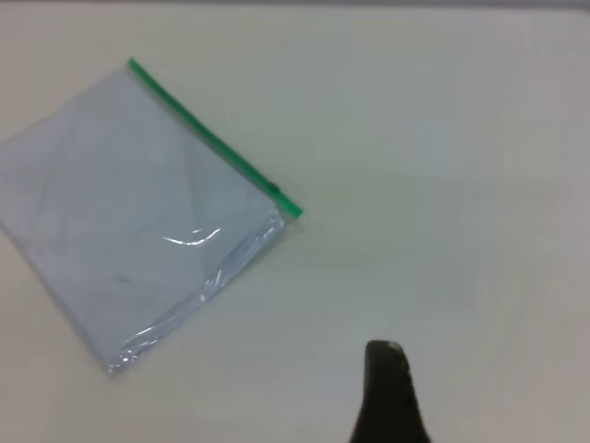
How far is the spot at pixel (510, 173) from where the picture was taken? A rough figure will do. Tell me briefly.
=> It's roughly 57 centimeters from the lens.
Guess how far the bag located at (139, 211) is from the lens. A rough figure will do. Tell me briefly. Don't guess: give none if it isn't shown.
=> I'd say 59 centimeters.
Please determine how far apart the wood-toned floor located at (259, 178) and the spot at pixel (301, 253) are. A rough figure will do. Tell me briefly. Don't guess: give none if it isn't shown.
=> none
